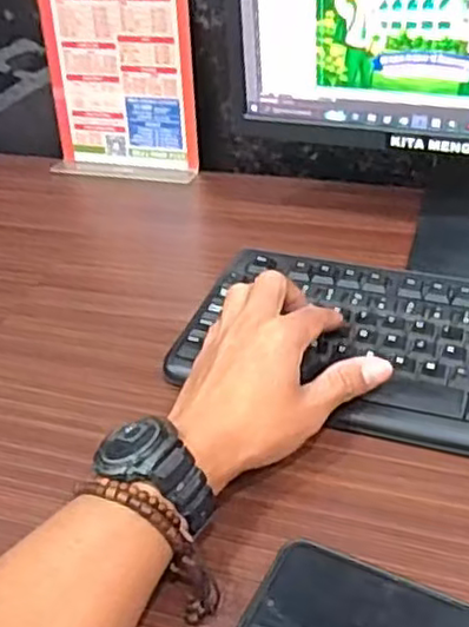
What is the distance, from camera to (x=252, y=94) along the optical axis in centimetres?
60.6

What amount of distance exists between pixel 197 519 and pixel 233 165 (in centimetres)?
46.8

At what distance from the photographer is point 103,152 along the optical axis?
774 mm

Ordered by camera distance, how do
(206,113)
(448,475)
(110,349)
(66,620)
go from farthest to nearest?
1. (206,113)
2. (110,349)
3. (448,475)
4. (66,620)

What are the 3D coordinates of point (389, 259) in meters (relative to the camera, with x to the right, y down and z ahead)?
(0.123, -0.042, 0.597)

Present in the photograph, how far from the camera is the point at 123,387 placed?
20.99 inches

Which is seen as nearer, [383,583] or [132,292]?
[383,583]

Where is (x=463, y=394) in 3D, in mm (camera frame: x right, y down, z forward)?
(137, 49, 446)

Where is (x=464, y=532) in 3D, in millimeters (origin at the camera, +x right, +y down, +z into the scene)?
(122, 115, 390)

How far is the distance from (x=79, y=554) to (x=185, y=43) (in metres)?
0.512

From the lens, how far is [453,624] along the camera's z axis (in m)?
0.337

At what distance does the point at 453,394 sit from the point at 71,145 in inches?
19.67

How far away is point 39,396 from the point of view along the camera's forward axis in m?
0.518

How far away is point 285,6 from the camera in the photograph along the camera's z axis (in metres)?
0.559

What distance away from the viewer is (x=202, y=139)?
29.76 inches

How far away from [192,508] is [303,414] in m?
0.089

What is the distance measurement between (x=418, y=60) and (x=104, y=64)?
12.77 inches

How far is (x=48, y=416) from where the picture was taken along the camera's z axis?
506mm

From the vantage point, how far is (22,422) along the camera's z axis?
0.499m

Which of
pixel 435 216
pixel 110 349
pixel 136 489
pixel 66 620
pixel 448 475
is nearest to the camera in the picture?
pixel 66 620

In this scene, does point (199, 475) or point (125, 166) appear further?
point (125, 166)

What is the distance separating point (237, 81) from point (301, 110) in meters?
0.056

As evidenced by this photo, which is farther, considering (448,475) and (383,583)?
(448,475)
